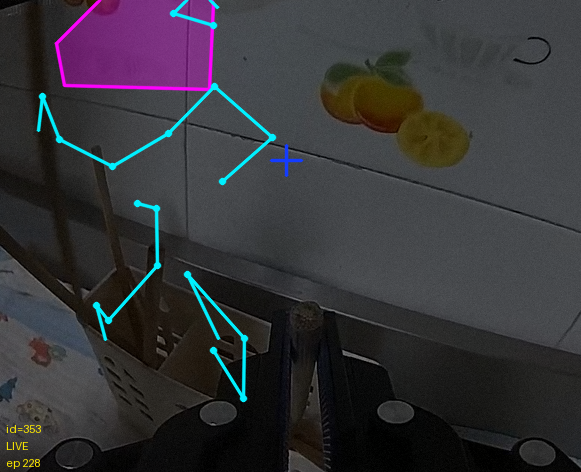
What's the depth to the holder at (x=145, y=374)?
27.0 cm
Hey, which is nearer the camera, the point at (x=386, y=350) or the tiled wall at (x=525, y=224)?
the tiled wall at (x=525, y=224)
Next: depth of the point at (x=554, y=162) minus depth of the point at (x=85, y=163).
-14.2 cm
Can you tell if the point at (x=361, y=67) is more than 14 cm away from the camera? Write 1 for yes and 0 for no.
1
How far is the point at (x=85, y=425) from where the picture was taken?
35.6 cm
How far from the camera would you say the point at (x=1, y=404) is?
35.1 cm
